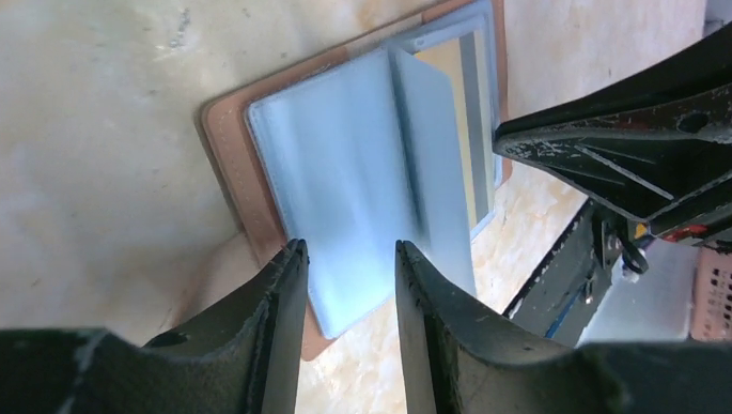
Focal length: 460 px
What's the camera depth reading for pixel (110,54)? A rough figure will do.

The z-distance from the camera to pixel (110,54) is 4 in.

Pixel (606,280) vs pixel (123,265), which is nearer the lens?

Between pixel (606,280) and pixel (123,265), the lens is nearest to pixel (123,265).

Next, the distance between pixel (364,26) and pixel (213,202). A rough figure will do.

A straight line from pixel (364,26) to pixel (213,202) would be 3 in long.

